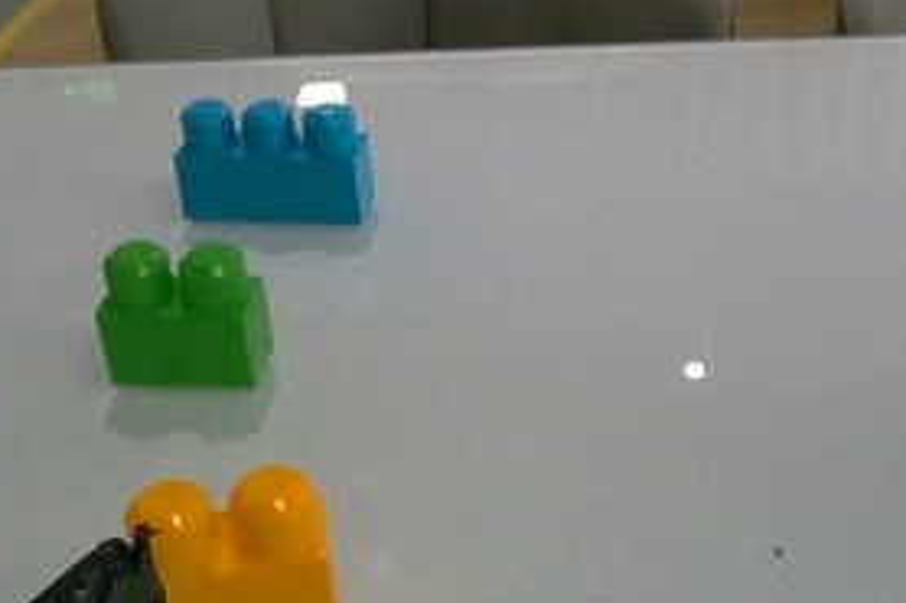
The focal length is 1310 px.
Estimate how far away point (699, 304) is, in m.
0.604
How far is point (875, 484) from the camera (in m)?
0.488
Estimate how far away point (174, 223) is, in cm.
69.4
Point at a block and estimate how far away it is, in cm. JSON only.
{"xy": [249, 167], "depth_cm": 66.5}
